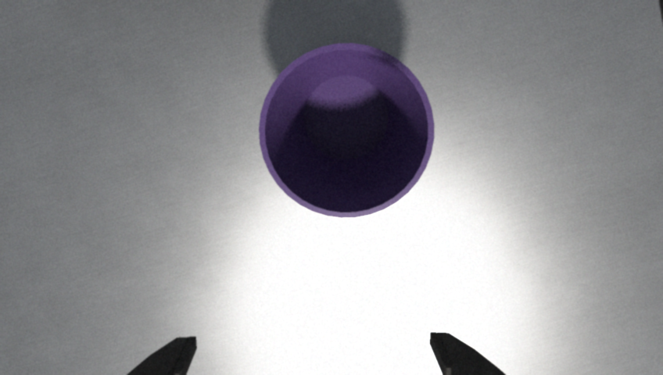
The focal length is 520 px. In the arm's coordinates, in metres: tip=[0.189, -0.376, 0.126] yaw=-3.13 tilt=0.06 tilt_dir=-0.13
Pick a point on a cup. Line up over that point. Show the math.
Cup: pixel (346, 130)
Where the gripper would land: (331, 183)
Gap right in the picture ~ 0.010 m
Gap up in the picture ~ 0.037 m
Picture right, in the arm's axes = (cos(yaw), sin(yaw)) = (cos(-3.13), sin(-3.13)) = (-1.000, -0.012)
Picture up, in the arm's axes = (-sin(yaw), cos(yaw)) = (0.012, -1.000)
Move = gap right * picture right + gap up * picture up = 0.010 * (-1.000, -0.012) + 0.037 * (0.012, -1.000) = (-0.010, -0.037) m
New position = tip + move = (0.189, -0.376) + (-0.010, -0.037) = (0.179, -0.413) m
Length of the move = sqrt((-0.010)**2 + (-0.037)**2) = 0.038 m
Lined up before moving (within 0.02 m)? 0.038 >= 0.02, so no
